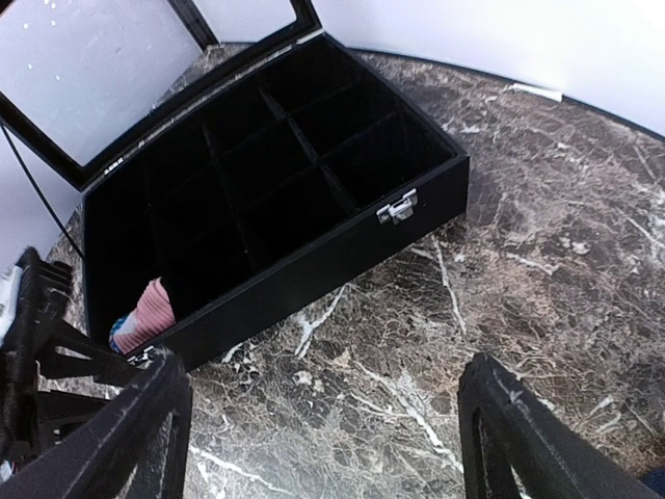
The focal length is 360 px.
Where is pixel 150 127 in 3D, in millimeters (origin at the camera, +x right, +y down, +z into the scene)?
(-205, -147, 374)

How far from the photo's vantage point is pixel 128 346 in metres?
0.274

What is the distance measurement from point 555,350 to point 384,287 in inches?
5.84

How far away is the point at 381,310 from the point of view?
28.1 cm

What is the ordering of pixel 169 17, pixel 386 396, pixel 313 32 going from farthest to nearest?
pixel 169 17
pixel 313 32
pixel 386 396

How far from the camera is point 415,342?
26.2cm

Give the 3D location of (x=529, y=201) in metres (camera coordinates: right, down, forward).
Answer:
(0.183, -0.044, 0.277)

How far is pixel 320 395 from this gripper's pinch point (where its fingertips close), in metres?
0.204

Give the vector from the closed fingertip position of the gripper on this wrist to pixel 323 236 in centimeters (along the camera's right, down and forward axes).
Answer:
(0.0, -3.9, 15.6)

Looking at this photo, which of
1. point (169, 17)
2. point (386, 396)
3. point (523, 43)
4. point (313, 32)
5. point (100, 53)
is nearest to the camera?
point (386, 396)

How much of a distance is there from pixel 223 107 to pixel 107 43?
0.334 m

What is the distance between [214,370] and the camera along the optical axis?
0.303 m

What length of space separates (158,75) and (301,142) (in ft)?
1.472

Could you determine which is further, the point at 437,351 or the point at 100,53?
the point at 100,53

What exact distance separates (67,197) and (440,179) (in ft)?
1.921

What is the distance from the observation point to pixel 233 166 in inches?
13.36

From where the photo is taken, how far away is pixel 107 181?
0.367 meters

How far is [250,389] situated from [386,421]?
0.117 m

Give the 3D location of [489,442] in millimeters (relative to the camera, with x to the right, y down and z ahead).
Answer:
(38, 44, 67)

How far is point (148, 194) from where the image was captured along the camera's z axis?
359 mm

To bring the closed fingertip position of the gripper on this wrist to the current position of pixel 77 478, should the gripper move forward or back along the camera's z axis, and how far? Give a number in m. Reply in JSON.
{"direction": "back", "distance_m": 0.042}

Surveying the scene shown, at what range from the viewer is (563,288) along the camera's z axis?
23.9 centimetres

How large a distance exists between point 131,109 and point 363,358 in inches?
22.89

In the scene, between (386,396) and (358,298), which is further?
(358,298)

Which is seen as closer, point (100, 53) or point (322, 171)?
point (322, 171)

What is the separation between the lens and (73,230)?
481 millimetres

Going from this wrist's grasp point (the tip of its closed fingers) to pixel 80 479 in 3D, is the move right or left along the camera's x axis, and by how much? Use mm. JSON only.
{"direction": "left", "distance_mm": 39}
